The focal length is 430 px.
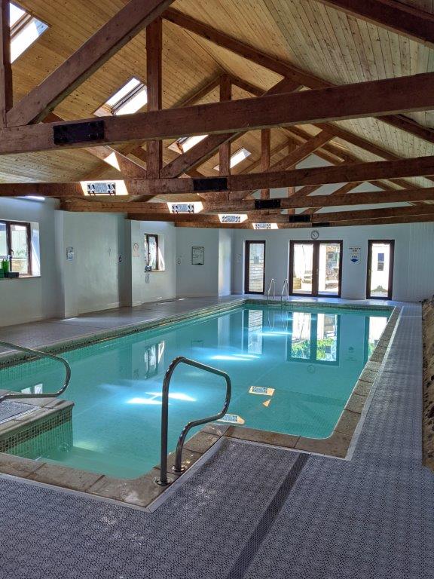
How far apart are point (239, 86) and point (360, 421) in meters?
6.38

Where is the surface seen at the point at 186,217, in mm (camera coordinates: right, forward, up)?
(-801, 11227, 1888)

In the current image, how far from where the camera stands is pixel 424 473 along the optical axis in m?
2.72

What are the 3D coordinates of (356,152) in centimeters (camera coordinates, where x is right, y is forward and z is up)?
(310, 948, 303)

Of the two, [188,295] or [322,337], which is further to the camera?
[188,295]

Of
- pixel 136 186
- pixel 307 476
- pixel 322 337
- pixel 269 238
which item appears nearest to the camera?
pixel 307 476

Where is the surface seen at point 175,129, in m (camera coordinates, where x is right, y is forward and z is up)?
(-0.33, 3.36, 1.26)

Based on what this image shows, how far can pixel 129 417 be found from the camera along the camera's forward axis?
4.69 m

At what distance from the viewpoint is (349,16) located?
345cm

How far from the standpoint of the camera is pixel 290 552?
1.95 m

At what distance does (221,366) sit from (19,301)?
447 cm

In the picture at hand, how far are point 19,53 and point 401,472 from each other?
6.49 m

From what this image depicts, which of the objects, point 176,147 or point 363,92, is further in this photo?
point 176,147

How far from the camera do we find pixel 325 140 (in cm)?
816

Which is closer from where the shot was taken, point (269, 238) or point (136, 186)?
point (136, 186)

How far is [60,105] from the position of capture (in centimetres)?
684

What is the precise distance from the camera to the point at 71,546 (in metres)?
1.96

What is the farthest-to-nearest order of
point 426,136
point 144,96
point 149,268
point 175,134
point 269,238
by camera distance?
1. point 269,238
2. point 149,268
3. point 144,96
4. point 426,136
5. point 175,134

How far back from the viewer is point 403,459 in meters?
2.93

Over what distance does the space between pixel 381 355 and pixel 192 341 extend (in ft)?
12.3

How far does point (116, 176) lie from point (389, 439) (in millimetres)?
8090

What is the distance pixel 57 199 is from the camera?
29.9 ft

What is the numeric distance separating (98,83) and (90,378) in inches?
180
